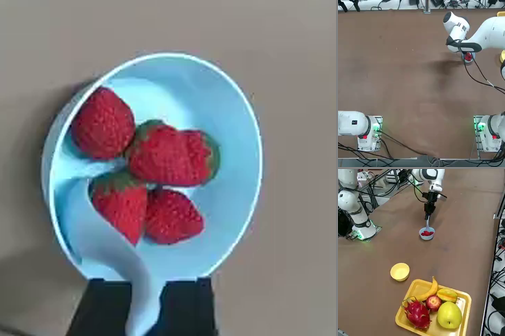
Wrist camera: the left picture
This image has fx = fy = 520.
**Question:** Any idea how wide the strawberries seen at <161, 155> is (inches)? A rough figure will do. Tell me briefly.
**Answer:** 1 in wide.

**Question:** Camera-to-strawberries seen at <161, 155> range (inches)? A rough figure will do. Answer in a sentence.
**Answer:** The strawberries seen at <161, 155> sit about 10 in away.

**Question:** For this image, determine the depth of the blue bowl seen at <248, 196>. In inches, please. A rough figure will do. Tell me briefly.
**Answer:** Maybe 11 in.

